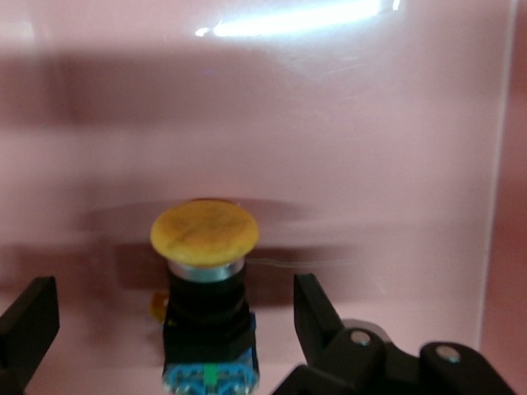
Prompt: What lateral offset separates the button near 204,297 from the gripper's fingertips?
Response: Right by 0.4 in

